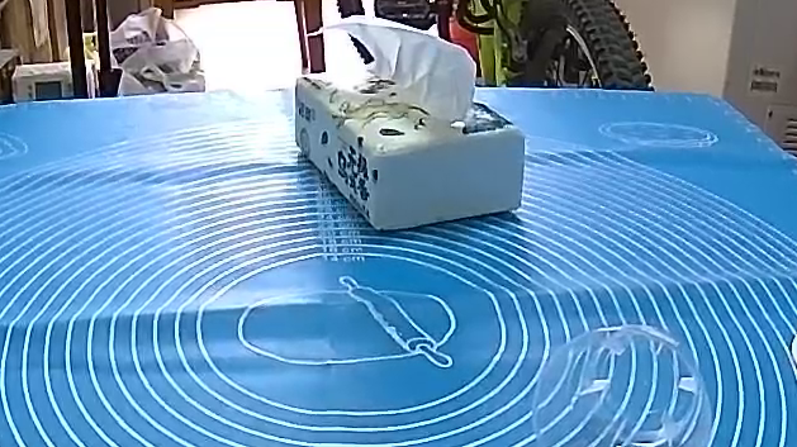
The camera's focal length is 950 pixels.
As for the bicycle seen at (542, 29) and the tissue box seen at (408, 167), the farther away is the bicycle.
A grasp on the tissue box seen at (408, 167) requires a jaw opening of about seven centimetres.
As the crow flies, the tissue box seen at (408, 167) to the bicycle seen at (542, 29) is sixty-three centimetres.
